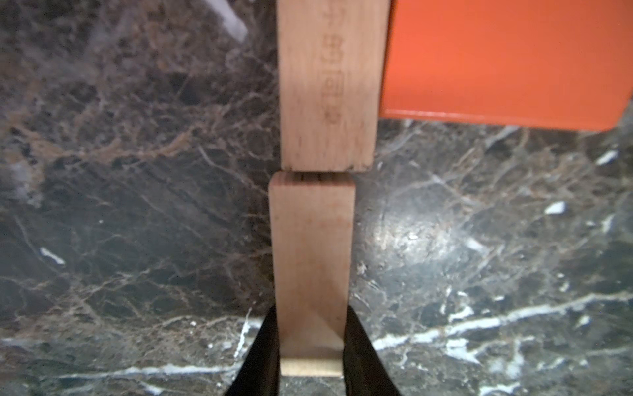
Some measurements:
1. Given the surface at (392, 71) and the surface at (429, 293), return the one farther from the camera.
the surface at (429, 293)
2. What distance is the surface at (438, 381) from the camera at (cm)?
11.1 centimeters
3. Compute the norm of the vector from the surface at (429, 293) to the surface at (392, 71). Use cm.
8.3 centimeters
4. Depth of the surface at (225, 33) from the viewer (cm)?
6.2 centimeters
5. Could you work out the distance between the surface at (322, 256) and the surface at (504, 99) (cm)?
6.1 centimeters
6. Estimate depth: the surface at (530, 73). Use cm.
5.2 centimeters
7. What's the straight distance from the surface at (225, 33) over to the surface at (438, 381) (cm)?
16.5 centimeters
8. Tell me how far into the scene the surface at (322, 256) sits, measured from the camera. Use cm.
6.9 centimeters
